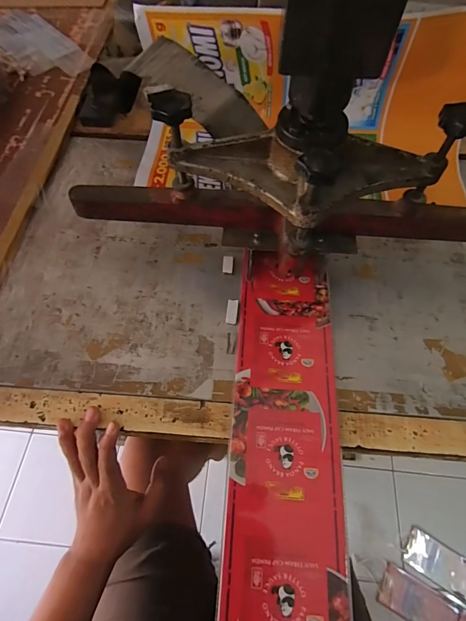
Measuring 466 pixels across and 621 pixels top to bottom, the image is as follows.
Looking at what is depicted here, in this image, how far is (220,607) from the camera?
284mm

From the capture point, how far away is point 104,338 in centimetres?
39.3

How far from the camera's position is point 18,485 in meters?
1.143

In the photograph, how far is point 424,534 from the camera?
1.082 m

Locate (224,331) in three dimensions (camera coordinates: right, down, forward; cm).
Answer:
(-0.9, 2.4, 39.8)

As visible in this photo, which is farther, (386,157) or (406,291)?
(406,291)

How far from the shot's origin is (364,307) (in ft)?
1.366

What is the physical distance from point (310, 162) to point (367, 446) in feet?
0.880

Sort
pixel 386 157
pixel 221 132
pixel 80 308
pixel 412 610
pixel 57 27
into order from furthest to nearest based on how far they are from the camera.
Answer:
pixel 412 610
pixel 57 27
pixel 80 308
pixel 221 132
pixel 386 157

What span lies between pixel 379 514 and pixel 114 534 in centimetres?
99.9

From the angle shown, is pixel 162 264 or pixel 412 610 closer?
pixel 162 264

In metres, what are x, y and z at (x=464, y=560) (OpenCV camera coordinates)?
(0.693, 0.748, 1.055)

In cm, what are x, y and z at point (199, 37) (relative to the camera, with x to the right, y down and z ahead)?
(-4.7, -38.1, 49.3)

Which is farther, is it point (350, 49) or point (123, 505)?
point (123, 505)

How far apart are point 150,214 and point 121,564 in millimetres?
474

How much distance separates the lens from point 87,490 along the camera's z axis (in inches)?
14.82

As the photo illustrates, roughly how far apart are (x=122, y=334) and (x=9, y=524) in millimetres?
1117

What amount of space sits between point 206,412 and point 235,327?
0.098 m

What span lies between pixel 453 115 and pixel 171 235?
32.3cm

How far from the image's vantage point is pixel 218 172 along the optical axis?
331 mm

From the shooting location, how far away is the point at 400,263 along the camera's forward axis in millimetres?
447

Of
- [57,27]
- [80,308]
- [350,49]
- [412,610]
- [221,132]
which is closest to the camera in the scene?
[350,49]

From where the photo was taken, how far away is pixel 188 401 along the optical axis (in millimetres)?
364
